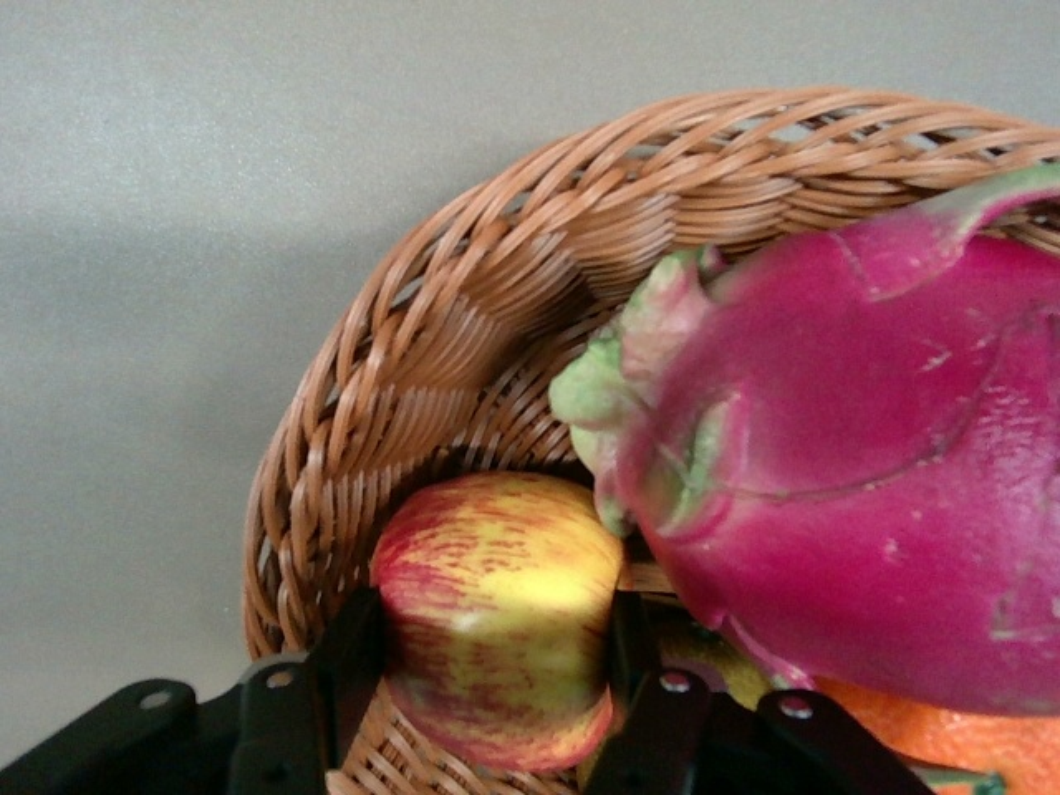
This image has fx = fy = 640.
breadth of the apple - 46 millimetres
shallower of the magenta dragon fruit and the wicker basket - The magenta dragon fruit
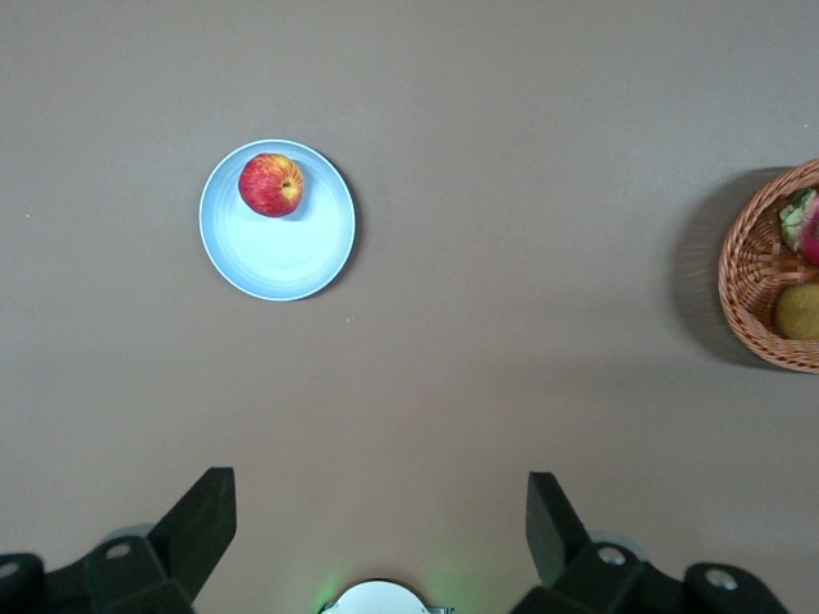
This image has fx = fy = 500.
breadth of the blue plate - 200 millimetres
